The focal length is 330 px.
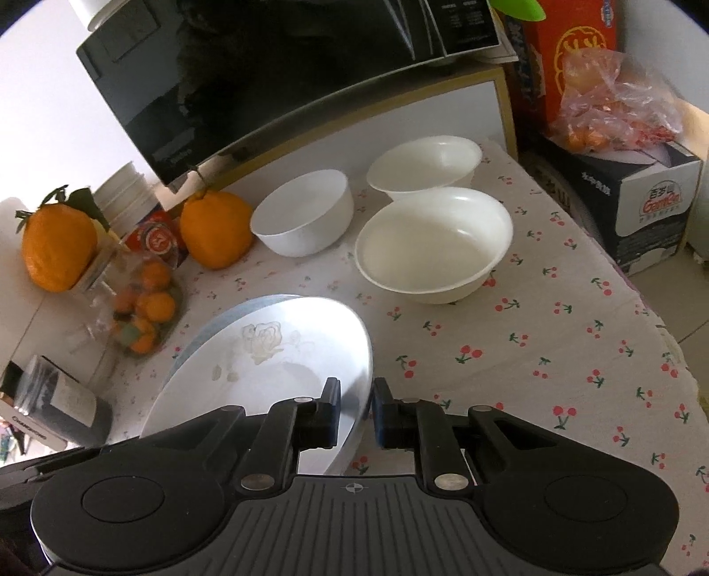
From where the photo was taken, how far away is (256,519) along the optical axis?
1.82 inches

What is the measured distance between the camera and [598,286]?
0.18m

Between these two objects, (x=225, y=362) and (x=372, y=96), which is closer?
(x=225, y=362)

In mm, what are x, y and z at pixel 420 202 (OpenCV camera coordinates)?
(54, -85, 260)

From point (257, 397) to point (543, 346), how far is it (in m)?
0.18

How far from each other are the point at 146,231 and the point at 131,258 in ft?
0.20

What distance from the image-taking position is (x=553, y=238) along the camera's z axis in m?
0.23

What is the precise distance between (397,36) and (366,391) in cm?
35.2

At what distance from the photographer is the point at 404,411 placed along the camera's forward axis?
0.10m

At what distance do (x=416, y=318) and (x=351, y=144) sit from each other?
10.59 inches

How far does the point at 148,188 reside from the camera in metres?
0.35

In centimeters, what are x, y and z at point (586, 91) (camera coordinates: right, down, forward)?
(37.6, -35.0, 35.3)

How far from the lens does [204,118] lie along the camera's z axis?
29.8cm

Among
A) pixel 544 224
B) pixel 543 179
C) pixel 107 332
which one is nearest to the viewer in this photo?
pixel 544 224

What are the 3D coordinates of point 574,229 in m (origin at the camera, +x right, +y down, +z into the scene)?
(0.178, -0.062, 0.221)

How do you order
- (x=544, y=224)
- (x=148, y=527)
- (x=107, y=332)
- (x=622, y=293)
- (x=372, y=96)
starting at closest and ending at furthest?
(x=148, y=527) < (x=622, y=293) < (x=544, y=224) < (x=107, y=332) < (x=372, y=96)

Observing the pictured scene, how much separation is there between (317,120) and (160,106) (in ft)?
0.65

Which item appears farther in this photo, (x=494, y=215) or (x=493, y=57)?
(x=493, y=57)

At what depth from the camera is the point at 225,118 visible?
0.999 ft

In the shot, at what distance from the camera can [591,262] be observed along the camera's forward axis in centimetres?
19.7

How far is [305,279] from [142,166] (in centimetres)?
30.4

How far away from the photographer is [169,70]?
0.808 ft

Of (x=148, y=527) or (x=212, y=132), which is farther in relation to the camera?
(x=212, y=132)
